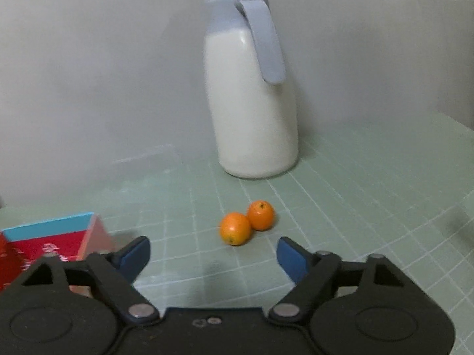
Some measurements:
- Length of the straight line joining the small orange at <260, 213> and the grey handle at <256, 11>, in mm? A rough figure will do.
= 220
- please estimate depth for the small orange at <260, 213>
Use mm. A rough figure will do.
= 244
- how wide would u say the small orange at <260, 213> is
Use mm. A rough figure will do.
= 27
